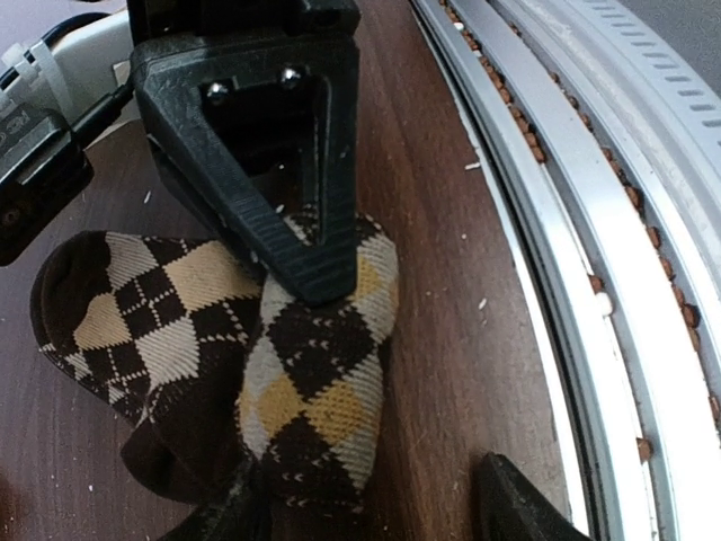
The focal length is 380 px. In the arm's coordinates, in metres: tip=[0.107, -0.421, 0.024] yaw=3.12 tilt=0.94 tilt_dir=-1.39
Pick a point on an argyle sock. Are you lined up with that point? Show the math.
Argyle sock: pixel (143, 318)
Going straight down, the gripper lands at: (374, 474)
Offset right in the image ≈ -0.105 m
Offset up in the image ≈ 0.056 m
Image right, in the arm's axes = (cos(yaw), sin(yaw)) = (cos(3.12), sin(3.12)) = (-1.000, 0.022)
Image up, in the arm's axes = (-sin(yaw), cos(yaw)) = (-0.022, -1.000)
Move = offset right * image right + offset up * image up = -0.105 * (-1.000, 0.022) + 0.056 * (-0.022, -1.000) = (0.104, -0.058) m
Goal = tip + move = (0.107, -0.421) + (0.104, -0.058) = (0.211, -0.479) m
Distance to move = sqrt(0.104^2 + (-0.058)^2) = 0.119 m
Lined up (within 0.02 m)? 0.119 >= 0.02, so no
